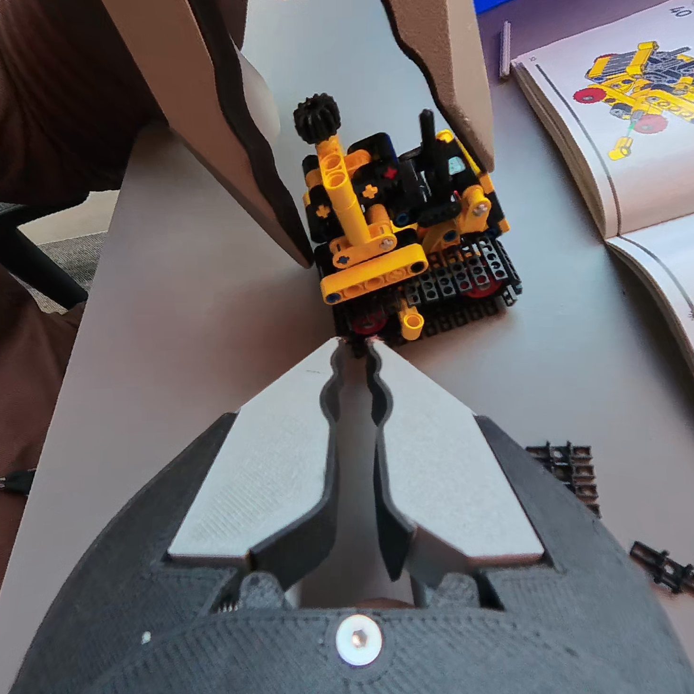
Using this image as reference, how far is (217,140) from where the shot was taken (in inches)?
5.11

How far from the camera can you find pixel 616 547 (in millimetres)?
61

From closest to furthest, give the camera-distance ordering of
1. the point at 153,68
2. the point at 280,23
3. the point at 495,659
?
the point at 495,659 → the point at 153,68 → the point at 280,23

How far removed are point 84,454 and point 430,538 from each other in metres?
0.193

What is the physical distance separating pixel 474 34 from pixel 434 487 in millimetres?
117

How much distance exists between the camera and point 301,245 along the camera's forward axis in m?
0.150

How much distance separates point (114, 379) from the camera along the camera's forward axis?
0.205 meters

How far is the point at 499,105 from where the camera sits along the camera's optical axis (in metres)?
0.206

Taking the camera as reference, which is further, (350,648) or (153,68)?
(153,68)

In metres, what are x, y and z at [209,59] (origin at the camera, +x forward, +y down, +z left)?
(0.119, -0.082, 0.039)

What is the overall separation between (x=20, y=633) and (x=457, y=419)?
0.213m

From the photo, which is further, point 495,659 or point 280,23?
point 280,23

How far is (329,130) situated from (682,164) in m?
0.140

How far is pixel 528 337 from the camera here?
0.500 ft

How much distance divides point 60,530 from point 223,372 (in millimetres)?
105

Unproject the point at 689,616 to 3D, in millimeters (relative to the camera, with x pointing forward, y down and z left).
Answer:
(104, 81, -102)

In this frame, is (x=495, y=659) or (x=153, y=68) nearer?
(x=495, y=659)

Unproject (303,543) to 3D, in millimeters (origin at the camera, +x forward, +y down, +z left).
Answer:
(66, 36, 8)

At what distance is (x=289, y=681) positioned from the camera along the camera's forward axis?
43 mm

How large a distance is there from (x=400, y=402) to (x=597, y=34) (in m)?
0.221

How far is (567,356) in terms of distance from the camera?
0.145 metres

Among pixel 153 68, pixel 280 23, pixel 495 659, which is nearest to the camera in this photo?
pixel 495 659

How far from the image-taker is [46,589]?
0.544 ft
